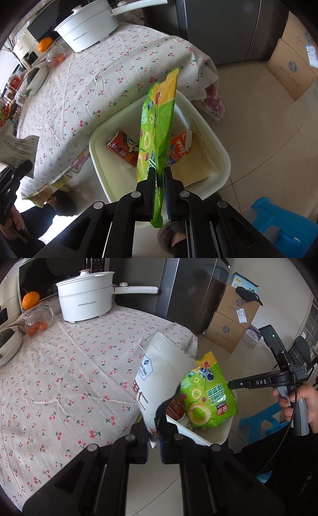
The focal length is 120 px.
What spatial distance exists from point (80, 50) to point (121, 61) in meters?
0.328

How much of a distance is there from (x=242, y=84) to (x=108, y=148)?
67.0cm

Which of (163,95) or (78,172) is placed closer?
(163,95)

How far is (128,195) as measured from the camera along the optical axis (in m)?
0.076

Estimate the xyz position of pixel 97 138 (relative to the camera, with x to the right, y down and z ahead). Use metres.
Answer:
(-0.137, -0.002, 0.243)

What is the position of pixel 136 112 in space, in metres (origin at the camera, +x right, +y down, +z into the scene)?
(-0.051, -0.058, 0.258)

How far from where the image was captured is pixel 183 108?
242 millimetres

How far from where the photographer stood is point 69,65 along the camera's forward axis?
30.6 centimetres

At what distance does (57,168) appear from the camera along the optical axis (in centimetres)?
22.3

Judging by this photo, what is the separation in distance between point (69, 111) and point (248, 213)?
69.0 cm

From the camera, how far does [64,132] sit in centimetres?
19.9

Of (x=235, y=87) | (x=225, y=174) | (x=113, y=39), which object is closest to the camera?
(x=225, y=174)

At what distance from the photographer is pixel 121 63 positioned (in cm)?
21.7

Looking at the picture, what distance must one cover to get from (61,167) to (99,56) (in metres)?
0.323

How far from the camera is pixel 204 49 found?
0.385 m

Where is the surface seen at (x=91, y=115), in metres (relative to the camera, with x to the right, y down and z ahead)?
(-0.125, -0.043, 0.195)

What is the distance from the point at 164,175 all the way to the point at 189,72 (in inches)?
8.33

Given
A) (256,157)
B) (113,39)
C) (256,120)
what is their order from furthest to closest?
(256,120)
(256,157)
(113,39)

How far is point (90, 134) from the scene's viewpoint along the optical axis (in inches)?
9.08

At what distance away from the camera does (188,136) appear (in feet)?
0.863

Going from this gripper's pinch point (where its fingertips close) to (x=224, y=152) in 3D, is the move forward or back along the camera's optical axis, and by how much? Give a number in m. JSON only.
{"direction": "forward", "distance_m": 0.053}

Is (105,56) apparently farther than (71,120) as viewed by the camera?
Yes

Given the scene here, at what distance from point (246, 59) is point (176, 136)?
0.689 metres

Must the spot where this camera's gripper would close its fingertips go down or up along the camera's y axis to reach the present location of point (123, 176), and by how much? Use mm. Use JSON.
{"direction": "down", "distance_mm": 55}

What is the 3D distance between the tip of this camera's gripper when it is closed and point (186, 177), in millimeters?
178

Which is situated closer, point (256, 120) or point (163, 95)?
point (163, 95)

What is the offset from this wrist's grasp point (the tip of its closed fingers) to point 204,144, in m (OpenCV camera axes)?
(0.083, -0.026, 0.093)
